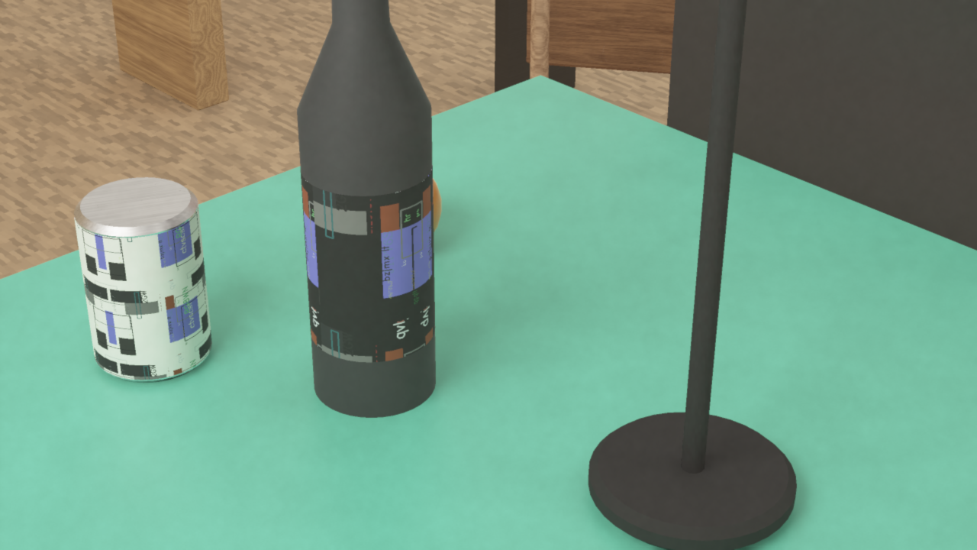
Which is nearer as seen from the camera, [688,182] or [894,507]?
[894,507]

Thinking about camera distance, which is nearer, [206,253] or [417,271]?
[417,271]

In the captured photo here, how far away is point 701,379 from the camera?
0.841 meters

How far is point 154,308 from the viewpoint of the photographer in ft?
3.115

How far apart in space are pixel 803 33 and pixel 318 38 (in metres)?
2.680

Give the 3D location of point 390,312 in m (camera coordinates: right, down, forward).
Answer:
(-0.057, 0.022, 0.913)

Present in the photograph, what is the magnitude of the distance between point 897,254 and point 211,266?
48.9 cm

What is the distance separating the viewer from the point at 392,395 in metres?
0.942

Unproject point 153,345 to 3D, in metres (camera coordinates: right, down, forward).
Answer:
(-0.205, 0.043, 0.962)

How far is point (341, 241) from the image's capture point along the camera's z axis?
0.889 m

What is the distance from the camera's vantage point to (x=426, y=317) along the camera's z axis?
0.935 metres

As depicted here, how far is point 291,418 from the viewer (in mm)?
947

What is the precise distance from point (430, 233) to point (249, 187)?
1.104ft

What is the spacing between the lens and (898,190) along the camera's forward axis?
55.36 inches

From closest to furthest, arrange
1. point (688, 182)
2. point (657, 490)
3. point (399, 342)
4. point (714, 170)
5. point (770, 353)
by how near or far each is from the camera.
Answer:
point (714, 170) → point (657, 490) → point (399, 342) → point (770, 353) → point (688, 182)

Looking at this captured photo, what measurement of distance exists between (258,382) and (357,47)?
242 millimetres

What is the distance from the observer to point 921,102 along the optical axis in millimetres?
1356
